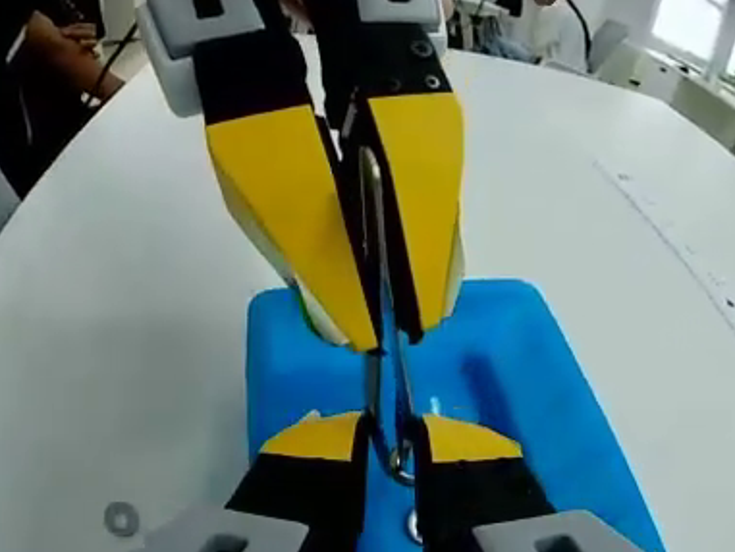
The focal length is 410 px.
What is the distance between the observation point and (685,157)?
1.668 feet

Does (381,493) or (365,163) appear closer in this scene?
(365,163)

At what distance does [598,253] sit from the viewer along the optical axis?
285 mm

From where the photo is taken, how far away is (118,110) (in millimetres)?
370

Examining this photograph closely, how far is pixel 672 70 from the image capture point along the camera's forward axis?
6.641 feet

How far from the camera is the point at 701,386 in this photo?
19.6 cm

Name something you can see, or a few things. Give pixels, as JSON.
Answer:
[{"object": "tweezers", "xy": [375, 385]}]

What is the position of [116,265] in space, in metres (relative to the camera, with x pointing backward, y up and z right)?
(-0.219, 0.003, -0.155)

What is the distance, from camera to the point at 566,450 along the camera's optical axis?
0.456 ft

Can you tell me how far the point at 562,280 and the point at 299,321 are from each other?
0.189 meters

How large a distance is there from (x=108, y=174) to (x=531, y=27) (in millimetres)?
2368

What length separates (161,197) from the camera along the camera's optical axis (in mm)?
269

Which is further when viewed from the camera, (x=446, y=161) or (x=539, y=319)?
(x=539, y=319)

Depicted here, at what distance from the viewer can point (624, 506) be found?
0.345ft

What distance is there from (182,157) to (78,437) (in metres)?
0.244

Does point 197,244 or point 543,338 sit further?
point 197,244

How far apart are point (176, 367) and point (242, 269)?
0.074 meters

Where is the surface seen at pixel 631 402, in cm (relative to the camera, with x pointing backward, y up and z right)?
(-19.0, -7.6, 14.8)
